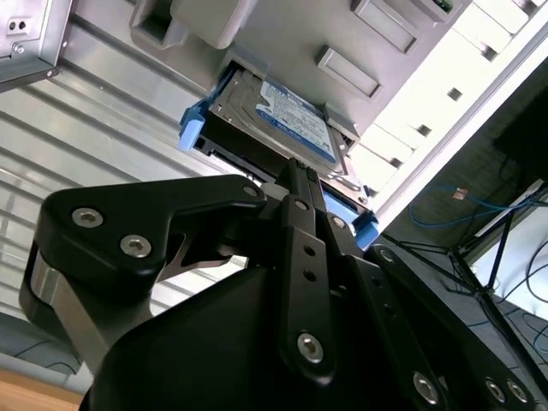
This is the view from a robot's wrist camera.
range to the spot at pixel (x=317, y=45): 277 millimetres
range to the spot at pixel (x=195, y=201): 96 millimetres
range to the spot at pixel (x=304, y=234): 101 millimetres
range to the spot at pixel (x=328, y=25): 269 millimetres
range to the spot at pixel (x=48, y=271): 76 millimetres
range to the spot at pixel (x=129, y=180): 358 millimetres
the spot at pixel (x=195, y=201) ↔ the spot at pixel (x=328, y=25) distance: 233 millimetres
